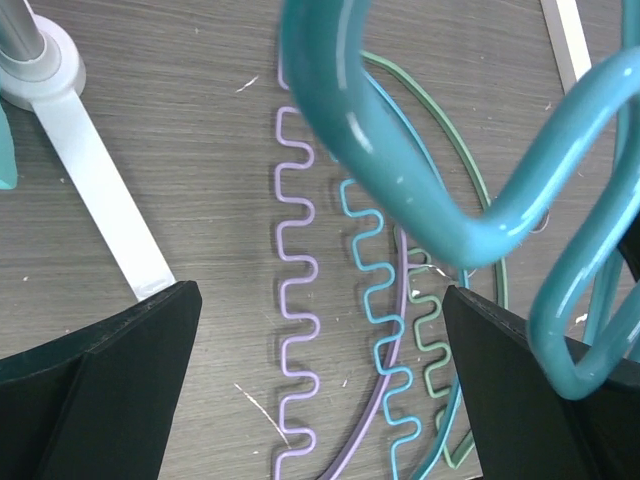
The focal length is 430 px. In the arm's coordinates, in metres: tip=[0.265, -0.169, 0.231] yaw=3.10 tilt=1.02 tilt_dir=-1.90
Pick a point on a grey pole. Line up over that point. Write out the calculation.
Grey pole: pixel (18, 37)
Going straight down, the gripper lands at: (216, 286)
Offset right in the image ≈ -0.125 m
Offset up in the image ≈ 0.143 m
Image right, in the arm's axes = (cos(yaw), sin(yaw)) = (cos(3.10), sin(3.10)) = (-0.999, 0.042)
Image up, in the arm's axes = (-sin(yaw), cos(yaw)) = (-0.042, -0.999)
Move = offset right × image right + offset up × image up = -0.125 × (-0.999, 0.042) + 0.143 × (-0.042, -0.999) = (0.119, -0.148) m
New position = tip + move = (0.265, -0.169) + (0.119, -0.148) = (0.384, -0.317) m
Distance to move = √(0.119² + (-0.148)²) = 0.190 m
Already lined up (within 0.02 m)? 0.190 ≥ 0.02, so no
